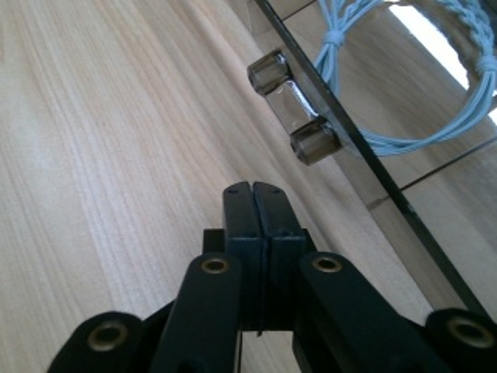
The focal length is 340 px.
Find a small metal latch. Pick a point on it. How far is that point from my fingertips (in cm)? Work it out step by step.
Where the fingertips would meet: at (249, 206), depth ≈ 11.2 cm
Small metal latch: at (314, 137), depth ≈ 9.4 cm
Forward = object depth − fingertip depth = 9.4 − 11.2 = -1.8 cm
Right of the fingertips ≈ 1.7 cm
Down from the fingertips ≈ -2.0 cm
Total distance = √(forward² + right² + down²) = √((-1.8)² + 1.7² + (-2.0)²) = 3.2 cm
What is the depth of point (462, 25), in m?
0.14
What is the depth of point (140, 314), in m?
0.12
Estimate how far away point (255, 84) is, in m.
0.10
